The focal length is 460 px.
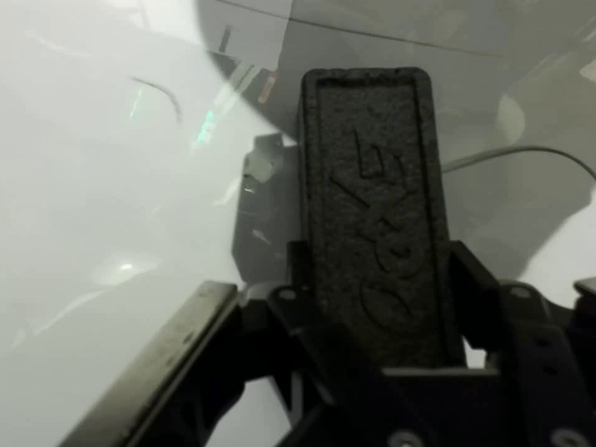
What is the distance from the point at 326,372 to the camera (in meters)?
0.09

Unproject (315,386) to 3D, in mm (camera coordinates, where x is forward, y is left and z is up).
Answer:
(90, -3, -32)

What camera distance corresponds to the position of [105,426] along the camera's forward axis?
0.261ft

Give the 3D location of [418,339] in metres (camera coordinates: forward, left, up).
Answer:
(0.144, -0.038, -0.037)

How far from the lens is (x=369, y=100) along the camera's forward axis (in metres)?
0.17

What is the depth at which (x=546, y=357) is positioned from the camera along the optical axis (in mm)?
93

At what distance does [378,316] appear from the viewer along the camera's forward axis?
146mm

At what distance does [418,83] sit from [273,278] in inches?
3.73

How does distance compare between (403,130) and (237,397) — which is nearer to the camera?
(237,397)

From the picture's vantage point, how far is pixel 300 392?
10.1 centimetres

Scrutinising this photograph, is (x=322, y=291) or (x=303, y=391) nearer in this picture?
(x=303, y=391)

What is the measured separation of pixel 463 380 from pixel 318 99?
112 millimetres

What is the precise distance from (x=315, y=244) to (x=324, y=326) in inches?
2.00

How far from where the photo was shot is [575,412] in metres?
0.08

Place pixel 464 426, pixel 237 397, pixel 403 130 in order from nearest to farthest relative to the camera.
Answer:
1. pixel 464 426
2. pixel 237 397
3. pixel 403 130

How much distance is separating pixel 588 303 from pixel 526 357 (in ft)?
0.13

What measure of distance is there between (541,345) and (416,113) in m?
0.10

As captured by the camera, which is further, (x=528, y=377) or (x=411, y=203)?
(x=411, y=203)

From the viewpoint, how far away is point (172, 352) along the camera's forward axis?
0.321 feet

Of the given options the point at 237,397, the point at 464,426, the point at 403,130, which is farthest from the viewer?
the point at 403,130

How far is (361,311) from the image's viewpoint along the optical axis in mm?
147

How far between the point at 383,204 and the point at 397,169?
14 mm

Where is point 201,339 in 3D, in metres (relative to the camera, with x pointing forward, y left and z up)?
(0.102, 0.022, -0.026)
